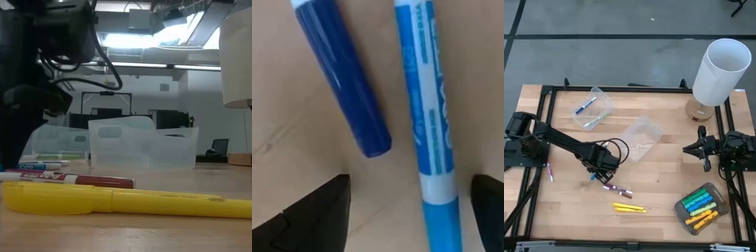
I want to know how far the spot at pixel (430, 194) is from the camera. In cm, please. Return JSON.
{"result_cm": 9.8}
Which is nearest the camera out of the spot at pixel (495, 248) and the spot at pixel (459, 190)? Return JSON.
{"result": "spot at pixel (495, 248)"}
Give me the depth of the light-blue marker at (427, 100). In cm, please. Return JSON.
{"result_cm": 8.8}
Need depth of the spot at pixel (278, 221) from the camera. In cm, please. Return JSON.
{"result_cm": 6.9}
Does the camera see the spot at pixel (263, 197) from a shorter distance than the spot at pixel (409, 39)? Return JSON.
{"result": false}
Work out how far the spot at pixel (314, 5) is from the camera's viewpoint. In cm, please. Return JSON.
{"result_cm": 8.1}
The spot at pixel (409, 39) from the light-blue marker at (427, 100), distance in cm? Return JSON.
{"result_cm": 1.7}
